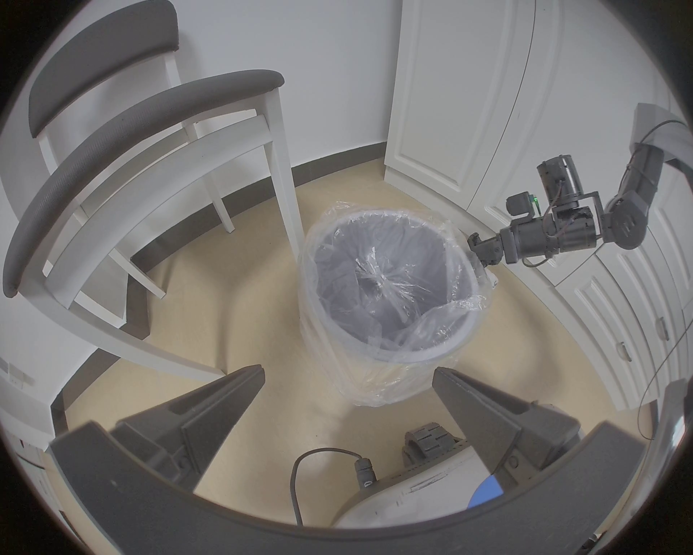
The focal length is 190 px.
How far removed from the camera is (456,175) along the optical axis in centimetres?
51.5

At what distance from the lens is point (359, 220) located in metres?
0.271

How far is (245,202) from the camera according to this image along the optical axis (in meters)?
0.646

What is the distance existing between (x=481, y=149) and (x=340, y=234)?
20.69 inches

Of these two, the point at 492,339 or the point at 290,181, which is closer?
the point at 290,181

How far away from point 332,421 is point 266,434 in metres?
0.141

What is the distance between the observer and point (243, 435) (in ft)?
0.940

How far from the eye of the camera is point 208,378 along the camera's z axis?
0.299 meters

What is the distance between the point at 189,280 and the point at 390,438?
2.273 ft

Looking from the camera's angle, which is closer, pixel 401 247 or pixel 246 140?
pixel 246 140

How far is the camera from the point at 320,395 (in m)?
0.346

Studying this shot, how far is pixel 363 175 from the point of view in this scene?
82.6 centimetres

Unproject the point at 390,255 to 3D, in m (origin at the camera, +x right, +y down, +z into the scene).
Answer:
(0.074, -0.038, 0.305)

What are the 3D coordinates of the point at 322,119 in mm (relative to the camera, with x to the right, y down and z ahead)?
(-96, -634, 605)

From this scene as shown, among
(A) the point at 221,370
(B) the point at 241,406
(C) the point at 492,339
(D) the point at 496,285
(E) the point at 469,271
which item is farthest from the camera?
(D) the point at 496,285

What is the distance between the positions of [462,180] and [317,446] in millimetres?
817

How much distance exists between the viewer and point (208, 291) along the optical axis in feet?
1.543

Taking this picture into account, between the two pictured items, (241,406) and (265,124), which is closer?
(241,406)

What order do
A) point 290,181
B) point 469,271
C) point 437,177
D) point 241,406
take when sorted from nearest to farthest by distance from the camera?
point 241,406, point 469,271, point 290,181, point 437,177

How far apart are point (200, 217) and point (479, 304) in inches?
32.12

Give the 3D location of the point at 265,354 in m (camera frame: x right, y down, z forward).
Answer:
(-0.184, 0.175, 0.389)

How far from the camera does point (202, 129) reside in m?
0.377

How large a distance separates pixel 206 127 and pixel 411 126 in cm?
67.1
